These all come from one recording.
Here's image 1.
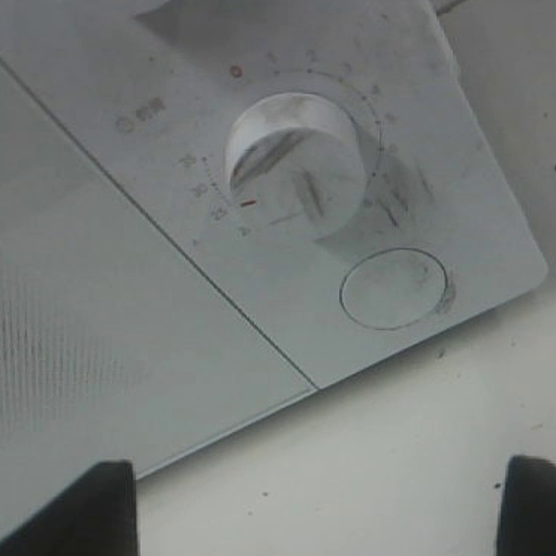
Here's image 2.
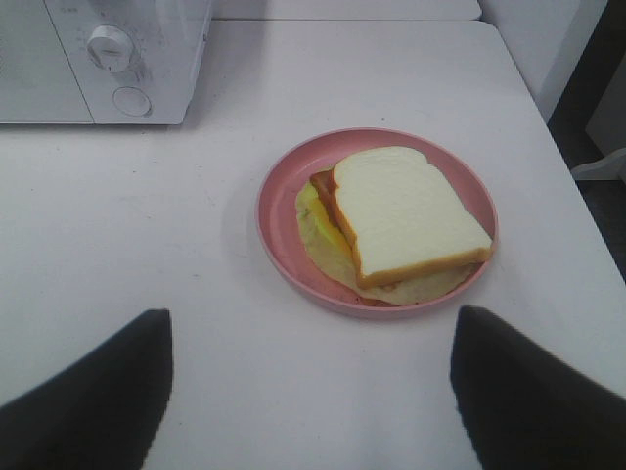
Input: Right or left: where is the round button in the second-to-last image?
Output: right
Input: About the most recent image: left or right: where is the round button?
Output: left
